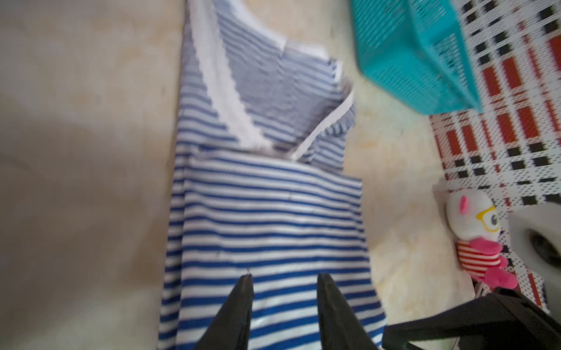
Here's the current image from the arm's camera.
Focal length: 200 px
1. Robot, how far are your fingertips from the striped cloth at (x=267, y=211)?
Around 7.9 cm, I'd say.
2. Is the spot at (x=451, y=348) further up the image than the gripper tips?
No.
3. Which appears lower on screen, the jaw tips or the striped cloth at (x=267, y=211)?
In the picture, the jaw tips appear lower than the striped cloth at (x=267, y=211).
